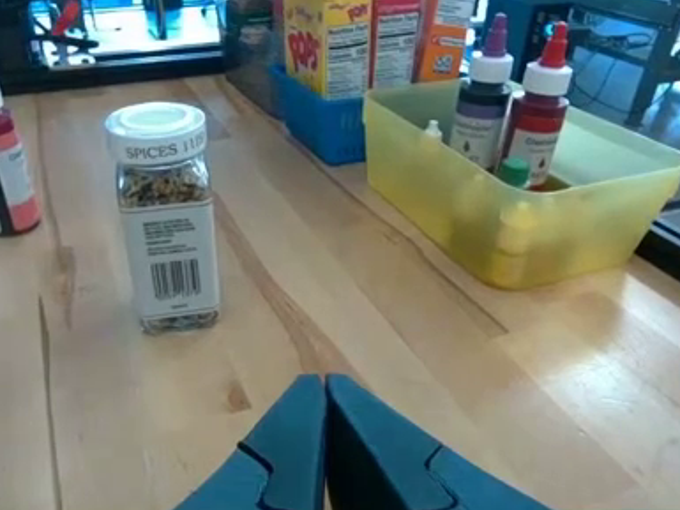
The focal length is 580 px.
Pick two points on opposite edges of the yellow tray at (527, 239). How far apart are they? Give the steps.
True size ≈ 18.4 cm
Edges: (367, 158), (649, 224)
Size in the image = √((649 - 367)² + (224 - 158)²) = 290 px
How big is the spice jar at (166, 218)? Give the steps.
True size ≈ 11.1 cm
Edges: (152, 102), (180, 328)
Size in the image = √((180 - 152)² + (328 - 102)²) = 228 px
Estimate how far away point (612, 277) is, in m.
0.347
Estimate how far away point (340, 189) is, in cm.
44.0
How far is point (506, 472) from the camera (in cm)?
23.5
